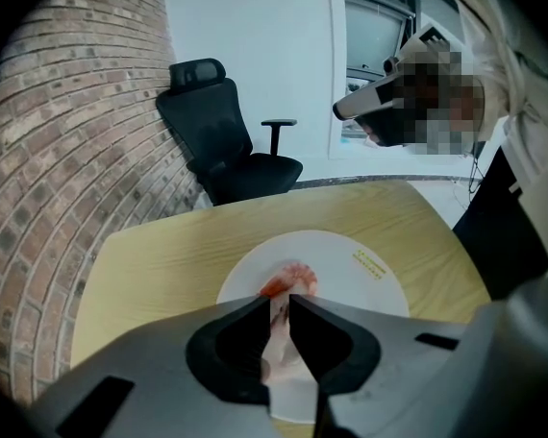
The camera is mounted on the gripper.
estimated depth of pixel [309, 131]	41.3 inches.
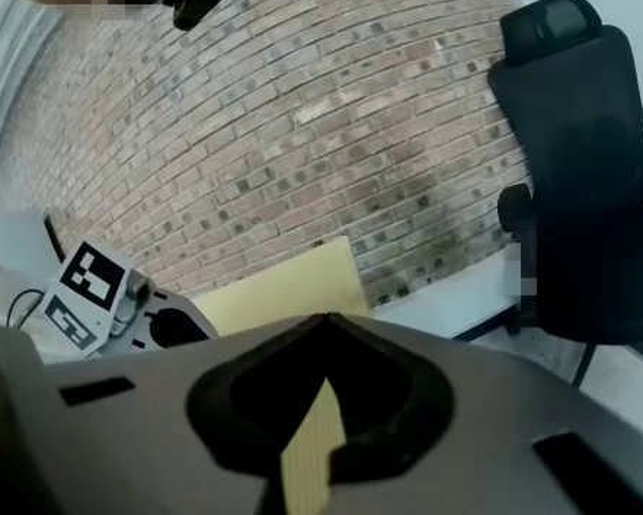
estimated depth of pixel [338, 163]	25.0 inches.
